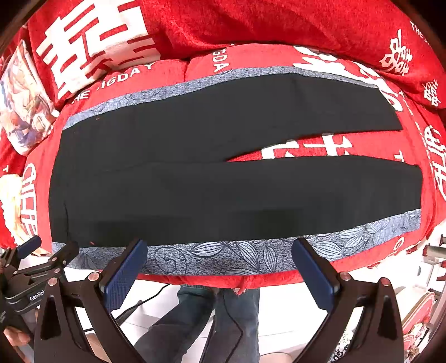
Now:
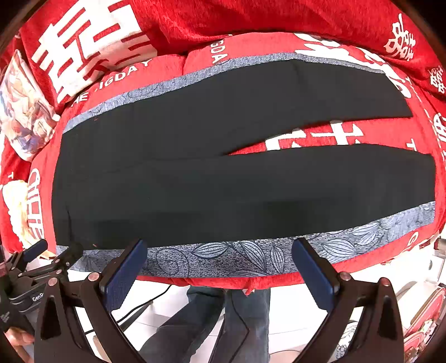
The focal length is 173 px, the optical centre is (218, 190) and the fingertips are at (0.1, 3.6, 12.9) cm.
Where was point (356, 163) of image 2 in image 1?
[345, 173]
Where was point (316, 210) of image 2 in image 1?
[307, 216]
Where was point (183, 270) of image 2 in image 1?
[181, 268]
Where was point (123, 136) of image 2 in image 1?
[126, 138]
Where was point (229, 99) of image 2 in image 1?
[229, 108]
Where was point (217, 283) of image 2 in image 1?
[211, 282]
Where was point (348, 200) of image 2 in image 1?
[335, 207]
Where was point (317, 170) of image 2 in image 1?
[308, 178]
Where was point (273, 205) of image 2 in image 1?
[267, 209]
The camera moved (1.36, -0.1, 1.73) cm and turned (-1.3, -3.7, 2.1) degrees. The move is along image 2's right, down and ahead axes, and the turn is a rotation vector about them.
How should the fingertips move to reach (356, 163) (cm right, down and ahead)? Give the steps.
Same point in image 1: (345, 173)
Lens distortion: too large to triangulate
Depth by eye ≈ 18.6 cm
Right of the camera ≈ 19.8 cm
Down from the camera ≈ -3.8 cm
From the fingertips = (right, down, depth) - fingertips = (19.8, -3.8, 18.6) - (0.1, 3.6, 12.9) = (19.7, -7.4, 5.7) cm
Between the fingers? no
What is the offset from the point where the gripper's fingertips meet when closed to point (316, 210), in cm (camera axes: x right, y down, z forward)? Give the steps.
Same point in image 1: (307, 216)
Lens distortion: too large to triangulate
Depth by eye ≈ 19.6 cm
Right of the camera ≈ 12.6 cm
Down from the camera ≈ 2.6 cm
From the fingertips = (right, down, depth) - fingertips = (12.6, 2.6, 19.6) - (0.1, 3.6, 12.9) = (12.5, -1.0, 6.7) cm
Between the fingers? no
